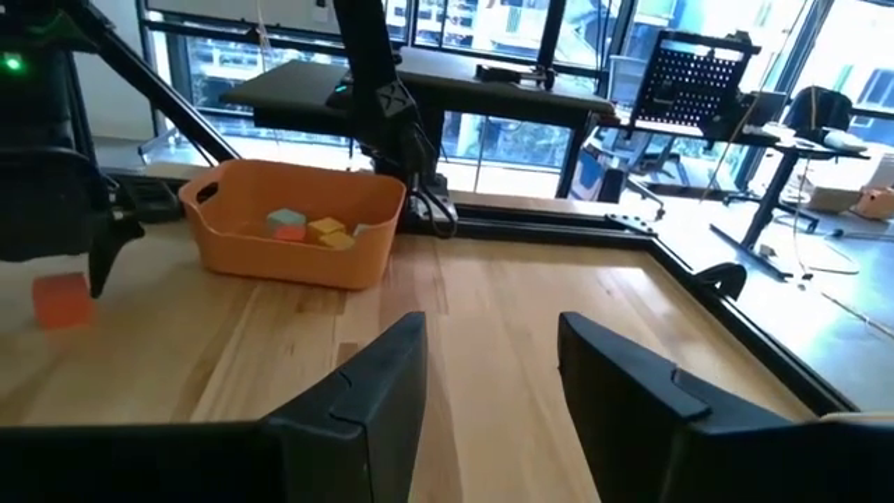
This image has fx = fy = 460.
1. Which should a helper touch first if told to work through the objects from right to left in this photo, the orange block at x=60, y=292 or the light blue block at x=284, y=217?
the light blue block
2. If a crop mistakenly cut the light blue block at x=284, y=217 out of the photo, which half was removed, left or right?
left
3. If this photo were mirrored side-to-side, on which side of centre would the orange block at x=60, y=292 be: left or right?
right
